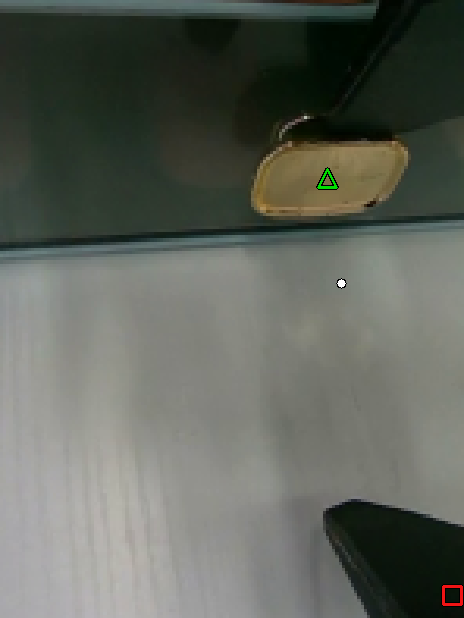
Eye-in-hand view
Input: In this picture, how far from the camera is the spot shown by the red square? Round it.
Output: Around 4 in.
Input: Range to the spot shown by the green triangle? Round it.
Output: Around 6 in.
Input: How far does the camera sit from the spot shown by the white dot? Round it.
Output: Around 7 in.
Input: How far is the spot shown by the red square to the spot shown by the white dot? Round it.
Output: Around 4 in.
